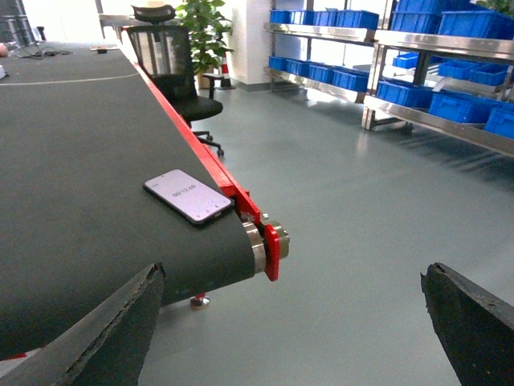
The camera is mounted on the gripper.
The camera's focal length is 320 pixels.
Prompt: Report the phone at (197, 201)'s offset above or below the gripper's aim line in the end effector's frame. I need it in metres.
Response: It's 0.198 m down.

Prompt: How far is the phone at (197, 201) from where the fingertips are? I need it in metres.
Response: 0.445 m from the fingertips.

